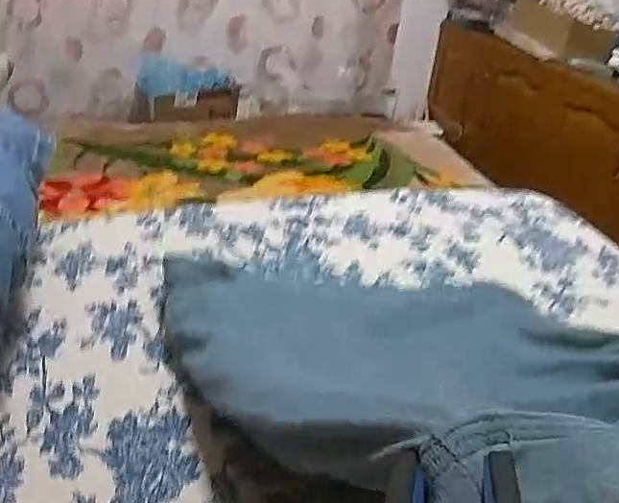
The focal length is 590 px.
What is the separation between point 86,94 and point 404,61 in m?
1.177

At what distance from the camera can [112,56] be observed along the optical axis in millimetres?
1864

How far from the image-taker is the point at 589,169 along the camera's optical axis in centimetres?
155.1

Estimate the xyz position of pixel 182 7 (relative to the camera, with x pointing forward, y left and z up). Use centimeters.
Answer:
(186.8, 46.1, 82.0)

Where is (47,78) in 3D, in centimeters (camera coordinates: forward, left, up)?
(181.6, 90.8, 59.1)

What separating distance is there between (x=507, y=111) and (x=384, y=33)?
568 millimetres

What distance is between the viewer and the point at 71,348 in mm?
320

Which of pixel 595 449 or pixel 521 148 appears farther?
pixel 521 148

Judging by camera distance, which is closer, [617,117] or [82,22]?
[617,117]

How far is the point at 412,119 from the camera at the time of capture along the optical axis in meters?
2.305

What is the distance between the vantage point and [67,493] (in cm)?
23.4

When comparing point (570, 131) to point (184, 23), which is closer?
point (570, 131)

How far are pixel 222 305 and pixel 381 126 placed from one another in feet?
4.464

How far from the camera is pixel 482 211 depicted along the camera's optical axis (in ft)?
1.691

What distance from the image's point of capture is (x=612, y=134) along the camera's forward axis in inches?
57.42

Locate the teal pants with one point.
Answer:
(468,344)

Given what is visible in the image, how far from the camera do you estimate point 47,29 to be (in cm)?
174.4

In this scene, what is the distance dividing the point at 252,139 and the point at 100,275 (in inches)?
40.62
